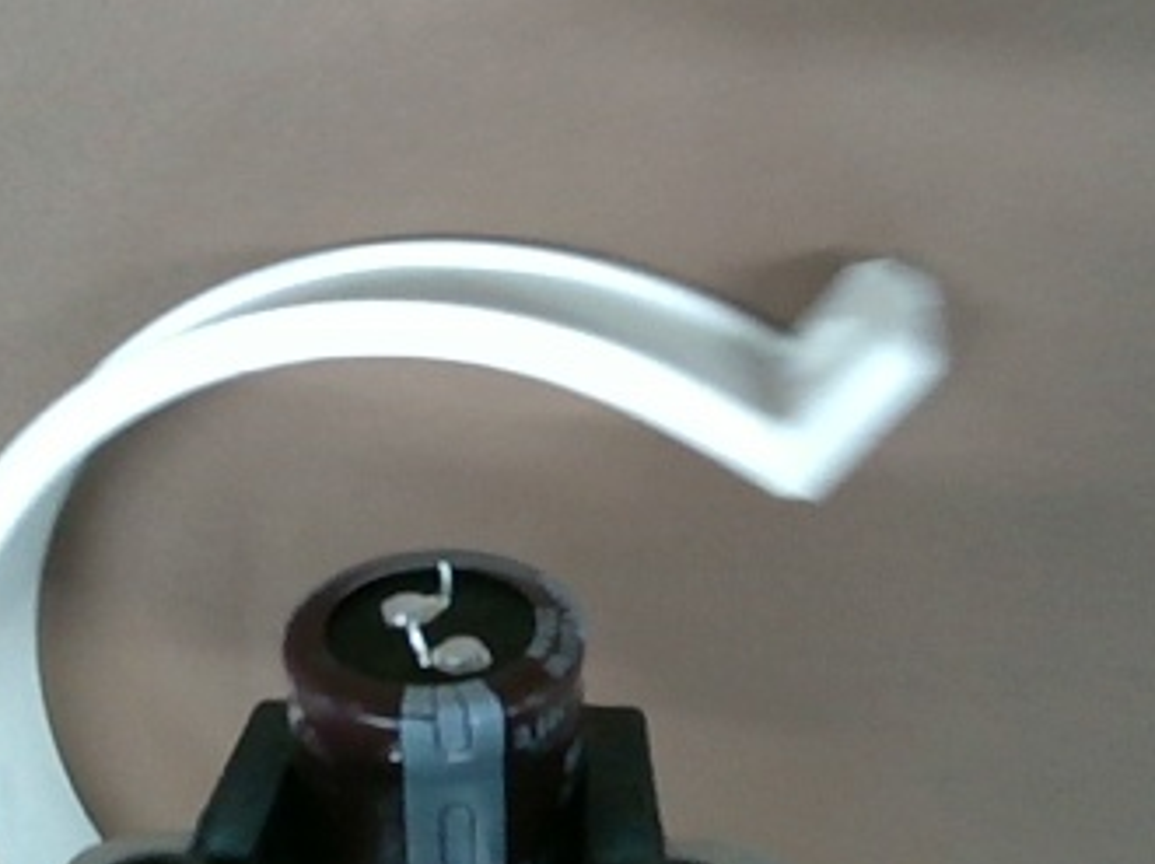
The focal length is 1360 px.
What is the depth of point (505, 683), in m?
0.127
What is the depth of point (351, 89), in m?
0.183
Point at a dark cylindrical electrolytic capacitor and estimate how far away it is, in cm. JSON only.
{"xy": [435, 659], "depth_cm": 13.1}
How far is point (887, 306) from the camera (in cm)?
16.6
